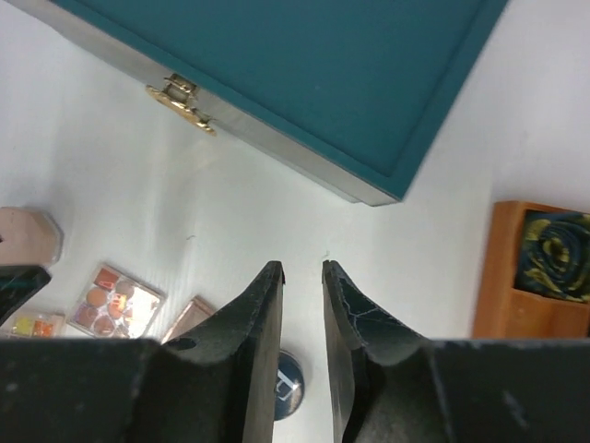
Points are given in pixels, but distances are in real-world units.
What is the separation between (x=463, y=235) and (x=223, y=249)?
251mm

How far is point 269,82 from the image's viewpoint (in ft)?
0.81

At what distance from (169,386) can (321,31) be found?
0.820 feet

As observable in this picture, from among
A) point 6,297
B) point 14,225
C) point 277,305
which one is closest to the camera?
point 277,305

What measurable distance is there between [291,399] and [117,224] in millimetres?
242

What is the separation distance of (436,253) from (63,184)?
15.16 inches

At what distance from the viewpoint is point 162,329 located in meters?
0.40

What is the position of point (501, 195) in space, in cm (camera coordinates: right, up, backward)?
(22.2, 2.8, -42.0)

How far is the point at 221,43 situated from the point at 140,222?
22.0 cm

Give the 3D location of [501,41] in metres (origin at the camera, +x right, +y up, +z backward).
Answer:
(0.223, 0.194, -0.421)

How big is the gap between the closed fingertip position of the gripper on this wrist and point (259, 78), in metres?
0.14

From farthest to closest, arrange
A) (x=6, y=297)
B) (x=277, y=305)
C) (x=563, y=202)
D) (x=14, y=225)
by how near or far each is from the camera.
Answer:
1. (x=563, y=202)
2. (x=14, y=225)
3. (x=6, y=297)
4. (x=277, y=305)

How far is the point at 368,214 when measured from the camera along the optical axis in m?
0.41

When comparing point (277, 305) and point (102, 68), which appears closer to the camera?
point (277, 305)

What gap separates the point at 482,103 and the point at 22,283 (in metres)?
0.43

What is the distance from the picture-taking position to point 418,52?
25.0 centimetres

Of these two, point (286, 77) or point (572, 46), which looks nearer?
point (286, 77)

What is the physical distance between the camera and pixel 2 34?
0.40 metres

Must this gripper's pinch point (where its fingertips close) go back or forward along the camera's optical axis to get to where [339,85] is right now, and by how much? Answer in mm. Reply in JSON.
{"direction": "forward", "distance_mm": 98}

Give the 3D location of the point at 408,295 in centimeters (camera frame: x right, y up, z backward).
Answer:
(12.0, -7.8, -41.5)

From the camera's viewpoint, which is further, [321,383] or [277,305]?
[321,383]

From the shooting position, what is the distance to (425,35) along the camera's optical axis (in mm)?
251

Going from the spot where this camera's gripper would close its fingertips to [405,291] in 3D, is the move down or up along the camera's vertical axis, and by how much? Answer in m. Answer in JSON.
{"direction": "down", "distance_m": 0.056}

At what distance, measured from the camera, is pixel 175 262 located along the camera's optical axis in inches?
15.84

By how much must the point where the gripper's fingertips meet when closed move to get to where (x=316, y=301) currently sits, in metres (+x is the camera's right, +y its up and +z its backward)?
(0.020, -0.065, -0.260)

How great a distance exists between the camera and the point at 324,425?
0.41m

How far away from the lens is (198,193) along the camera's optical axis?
1.325 feet
